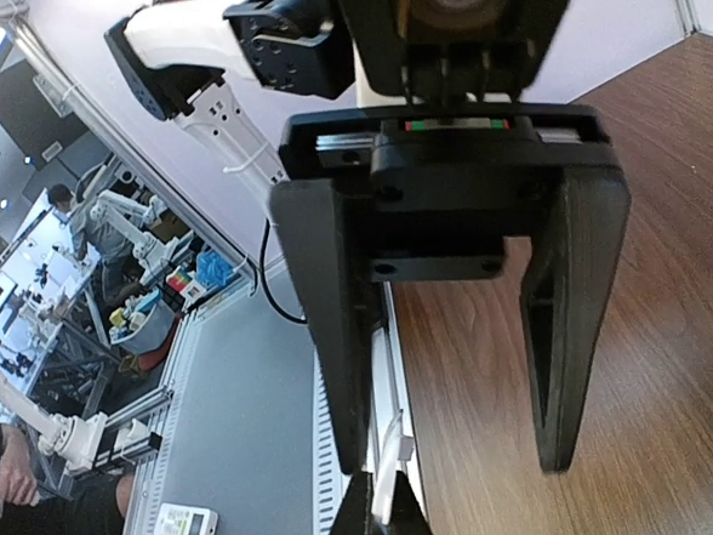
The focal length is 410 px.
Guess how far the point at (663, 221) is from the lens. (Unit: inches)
About 13.5 inches.

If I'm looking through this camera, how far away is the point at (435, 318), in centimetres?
About 46.9 centimetres.

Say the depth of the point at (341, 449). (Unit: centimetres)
About 9.6 centimetres.

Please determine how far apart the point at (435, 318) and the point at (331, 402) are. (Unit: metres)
About 0.385 metres.

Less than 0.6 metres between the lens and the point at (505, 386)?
Yes.

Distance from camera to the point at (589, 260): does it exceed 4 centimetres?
Yes.

